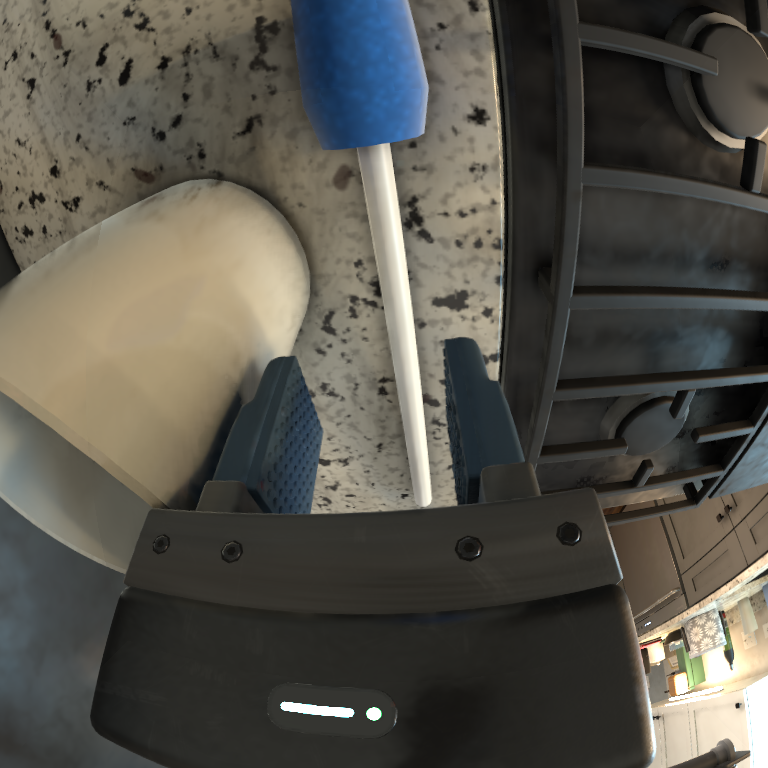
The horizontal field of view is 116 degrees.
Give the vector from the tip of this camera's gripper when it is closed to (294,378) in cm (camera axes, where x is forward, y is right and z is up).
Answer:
(-1.4, -2.6, 0.4)

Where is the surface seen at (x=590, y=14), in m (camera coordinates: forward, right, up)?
(0.097, 0.097, 0.173)

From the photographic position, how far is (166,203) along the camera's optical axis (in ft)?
0.42

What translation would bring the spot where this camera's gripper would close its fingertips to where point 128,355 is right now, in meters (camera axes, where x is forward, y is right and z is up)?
(-0.053, -0.061, 0.009)

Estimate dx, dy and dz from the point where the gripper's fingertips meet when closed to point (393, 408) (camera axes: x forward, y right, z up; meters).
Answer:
(0.144, 0.009, -0.016)

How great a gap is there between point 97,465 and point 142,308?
0.409 feet

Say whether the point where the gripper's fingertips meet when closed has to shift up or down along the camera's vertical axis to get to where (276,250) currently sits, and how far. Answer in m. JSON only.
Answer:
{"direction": "up", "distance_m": 0.064}

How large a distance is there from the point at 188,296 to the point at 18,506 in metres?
0.14

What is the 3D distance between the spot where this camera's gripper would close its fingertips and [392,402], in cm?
14.1

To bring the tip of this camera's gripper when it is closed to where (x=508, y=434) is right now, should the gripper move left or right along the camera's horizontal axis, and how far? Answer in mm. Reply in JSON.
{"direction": "right", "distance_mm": 31}

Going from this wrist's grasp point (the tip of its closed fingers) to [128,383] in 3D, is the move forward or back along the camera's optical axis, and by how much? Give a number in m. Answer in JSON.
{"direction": "back", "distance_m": 0.055}

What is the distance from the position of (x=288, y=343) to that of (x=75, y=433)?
117 millimetres

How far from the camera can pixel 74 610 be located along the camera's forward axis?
228mm

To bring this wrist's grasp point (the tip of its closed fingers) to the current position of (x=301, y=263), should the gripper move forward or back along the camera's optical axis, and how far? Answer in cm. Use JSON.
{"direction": "forward", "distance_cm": 5.7}

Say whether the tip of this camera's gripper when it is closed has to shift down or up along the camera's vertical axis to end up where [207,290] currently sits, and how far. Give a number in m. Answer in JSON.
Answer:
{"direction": "up", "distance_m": 0.033}

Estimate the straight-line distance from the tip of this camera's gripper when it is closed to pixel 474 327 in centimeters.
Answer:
11.6

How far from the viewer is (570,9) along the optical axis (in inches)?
3.22

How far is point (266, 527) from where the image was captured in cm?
6.6

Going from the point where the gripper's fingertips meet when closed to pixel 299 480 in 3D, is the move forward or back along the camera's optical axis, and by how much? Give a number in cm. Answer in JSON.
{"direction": "back", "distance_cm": 2.0}

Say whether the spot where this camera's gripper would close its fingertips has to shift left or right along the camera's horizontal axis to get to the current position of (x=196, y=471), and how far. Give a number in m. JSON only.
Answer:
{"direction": "left", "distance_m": 0.046}
